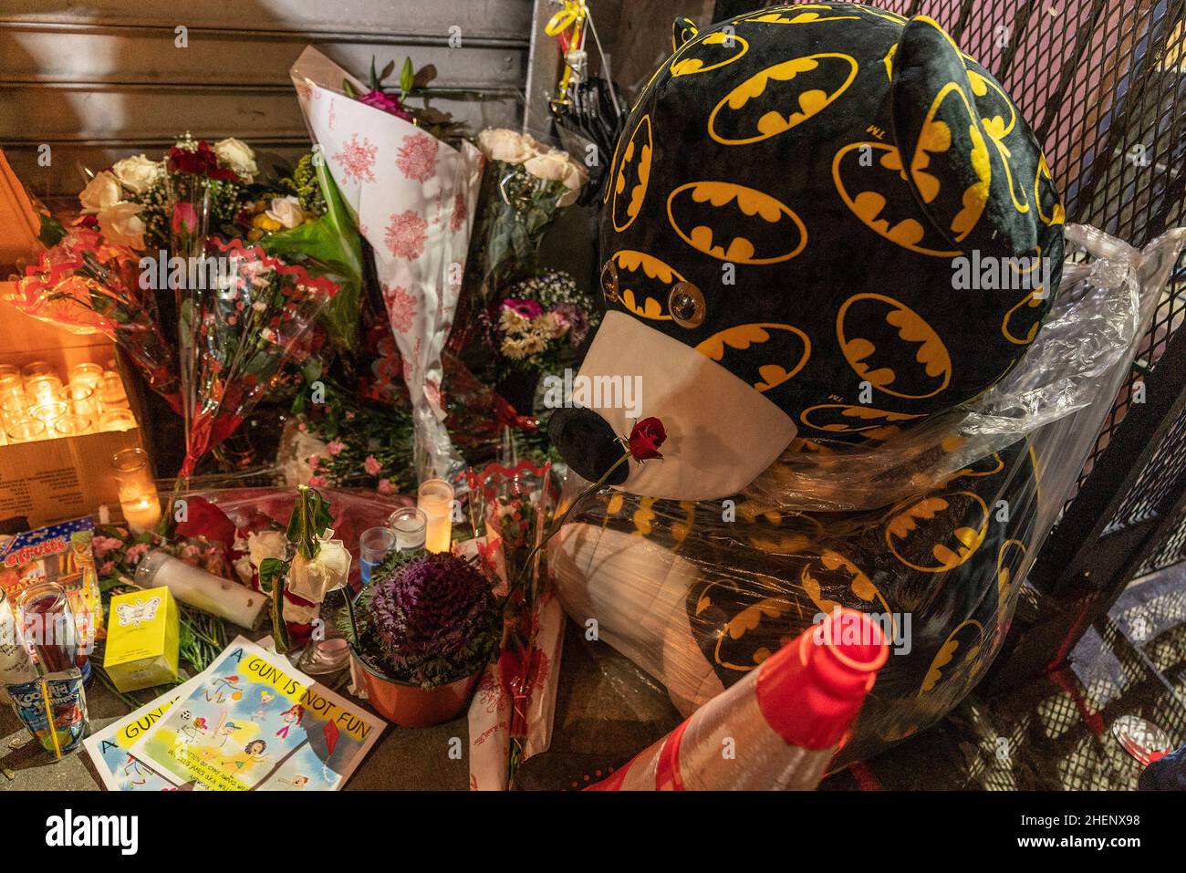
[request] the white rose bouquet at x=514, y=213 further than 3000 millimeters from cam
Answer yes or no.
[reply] no
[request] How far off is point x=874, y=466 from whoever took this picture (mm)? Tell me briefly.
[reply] Around 941 millimeters.
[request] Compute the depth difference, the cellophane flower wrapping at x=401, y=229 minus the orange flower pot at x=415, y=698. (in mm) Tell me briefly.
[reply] Around 206 millimeters deeper.
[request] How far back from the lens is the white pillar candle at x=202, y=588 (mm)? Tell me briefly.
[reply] Around 1229 millimeters.
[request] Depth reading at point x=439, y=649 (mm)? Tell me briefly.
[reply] Estimated at 1046 millimeters.
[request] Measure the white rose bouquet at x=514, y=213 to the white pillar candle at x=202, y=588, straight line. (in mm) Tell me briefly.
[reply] It's about 656 millimeters.
